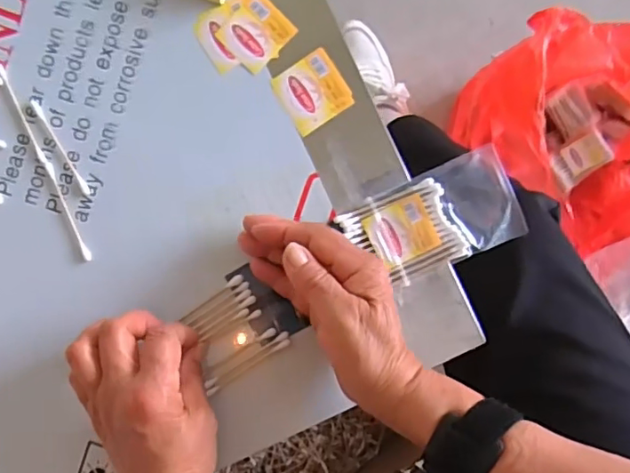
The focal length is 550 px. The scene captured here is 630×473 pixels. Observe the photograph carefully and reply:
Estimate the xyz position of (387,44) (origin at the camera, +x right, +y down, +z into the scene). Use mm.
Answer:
(107, -281, 885)

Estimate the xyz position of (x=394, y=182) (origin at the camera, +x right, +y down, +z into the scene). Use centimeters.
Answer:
(5.5, -3.5, 39.9)

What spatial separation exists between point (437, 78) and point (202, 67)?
0.558 metres

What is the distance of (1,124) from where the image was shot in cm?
39.1

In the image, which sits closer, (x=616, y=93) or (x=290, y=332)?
(x=290, y=332)

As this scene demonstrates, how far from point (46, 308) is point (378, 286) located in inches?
9.18

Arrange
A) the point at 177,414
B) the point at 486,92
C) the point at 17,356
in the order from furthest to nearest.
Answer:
1. the point at 486,92
2. the point at 17,356
3. the point at 177,414

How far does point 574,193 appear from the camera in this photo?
80.8 cm

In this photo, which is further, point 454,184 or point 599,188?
point 599,188

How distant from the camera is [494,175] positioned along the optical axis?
398 mm

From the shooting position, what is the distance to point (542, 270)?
0.399 m

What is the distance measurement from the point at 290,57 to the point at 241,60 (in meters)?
0.034

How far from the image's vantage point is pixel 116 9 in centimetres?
40.2

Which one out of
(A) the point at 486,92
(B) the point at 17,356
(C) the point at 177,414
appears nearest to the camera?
(C) the point at 177,414

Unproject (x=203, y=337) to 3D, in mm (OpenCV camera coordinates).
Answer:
(-79, 72, 376)

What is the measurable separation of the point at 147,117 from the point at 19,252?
0.431 feet

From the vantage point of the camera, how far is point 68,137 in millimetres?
391

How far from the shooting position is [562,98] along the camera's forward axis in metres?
0.788

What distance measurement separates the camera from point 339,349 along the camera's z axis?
1.026 ft

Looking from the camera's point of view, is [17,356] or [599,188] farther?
[599,188]

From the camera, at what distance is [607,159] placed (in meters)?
0.777

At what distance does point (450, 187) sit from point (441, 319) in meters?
0.093

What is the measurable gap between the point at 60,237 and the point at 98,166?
0.186 feet
